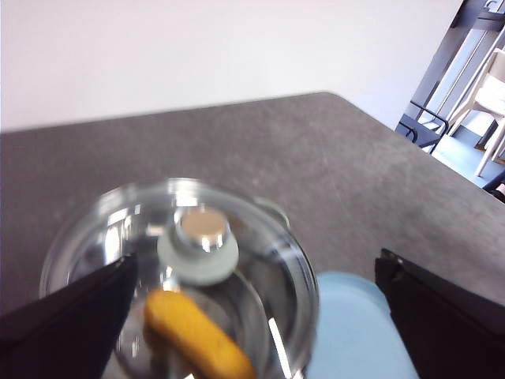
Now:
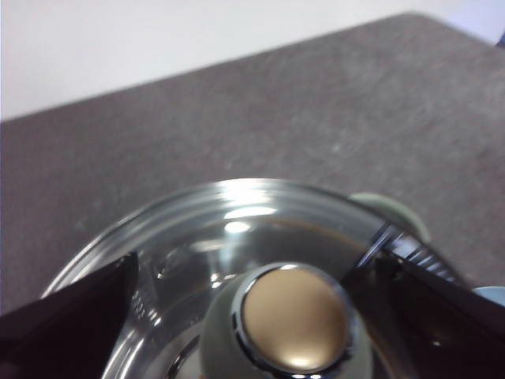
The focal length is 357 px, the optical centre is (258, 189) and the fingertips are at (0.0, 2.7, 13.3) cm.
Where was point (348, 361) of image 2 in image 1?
[225, 243]
